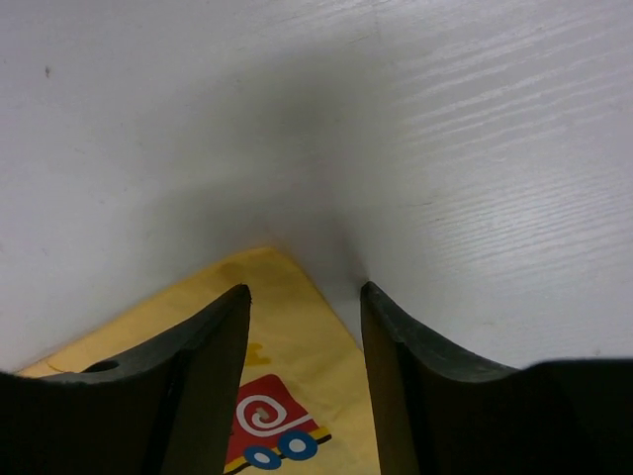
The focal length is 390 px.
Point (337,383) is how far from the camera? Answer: 17.2 cm
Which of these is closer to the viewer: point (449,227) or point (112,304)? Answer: point (449,227)
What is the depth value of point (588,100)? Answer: 11.3 cm
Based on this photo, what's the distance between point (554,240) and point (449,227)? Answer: 3.6 cm
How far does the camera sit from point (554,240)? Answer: 13.3 cm
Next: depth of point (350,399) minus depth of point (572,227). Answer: 4.5 cm
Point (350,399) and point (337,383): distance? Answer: 1.1 cm
